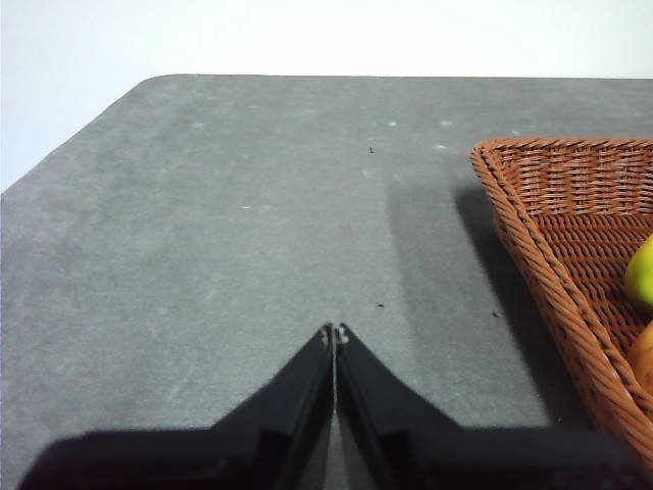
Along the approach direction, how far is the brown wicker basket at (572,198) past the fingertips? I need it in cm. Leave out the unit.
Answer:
25.1
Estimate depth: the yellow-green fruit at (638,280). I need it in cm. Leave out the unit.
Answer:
26.6
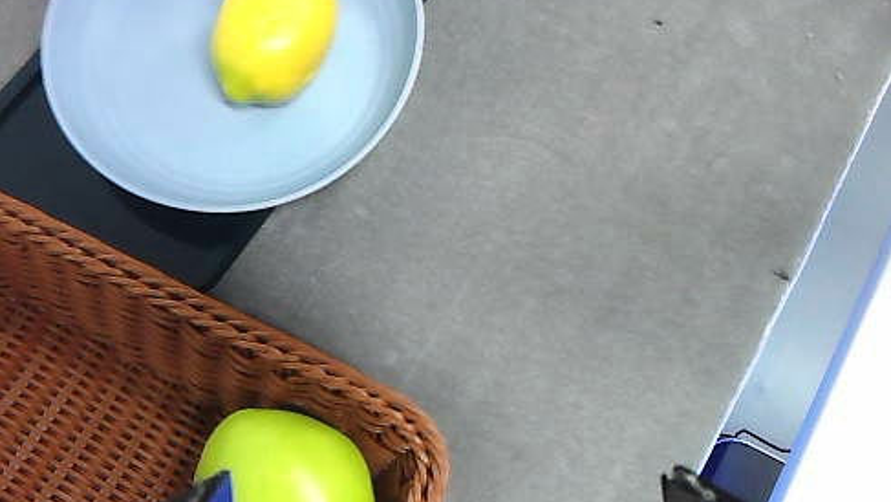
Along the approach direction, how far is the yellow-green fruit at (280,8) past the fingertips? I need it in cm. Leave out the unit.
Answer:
32.8
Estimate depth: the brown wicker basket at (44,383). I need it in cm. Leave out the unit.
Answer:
40.7
